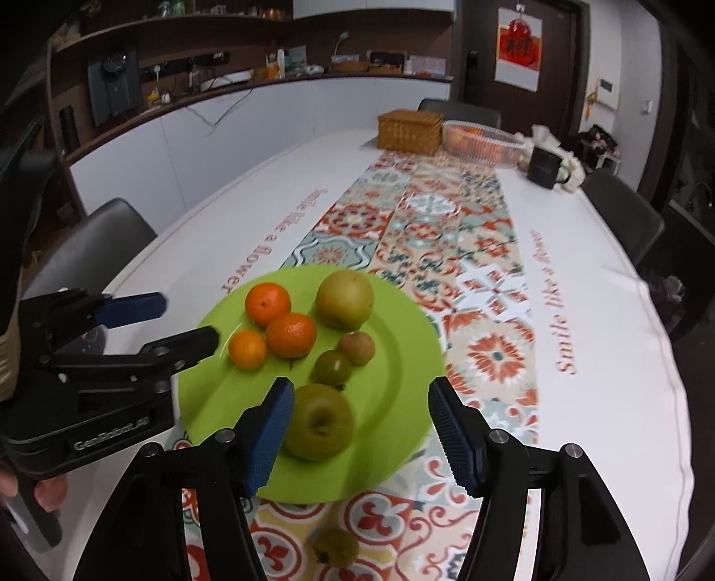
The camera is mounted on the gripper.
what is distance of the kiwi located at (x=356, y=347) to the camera 8.2 in
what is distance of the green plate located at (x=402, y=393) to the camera 7.6 in
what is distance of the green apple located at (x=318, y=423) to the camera 6.1 in
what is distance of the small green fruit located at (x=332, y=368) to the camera 7.6 in
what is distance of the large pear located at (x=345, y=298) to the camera 8.6 in
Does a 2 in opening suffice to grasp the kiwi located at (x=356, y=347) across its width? yes
